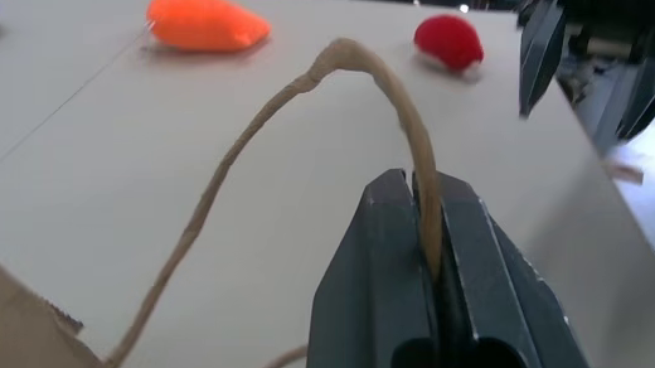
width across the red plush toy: 7 cm
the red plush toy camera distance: 48 cm
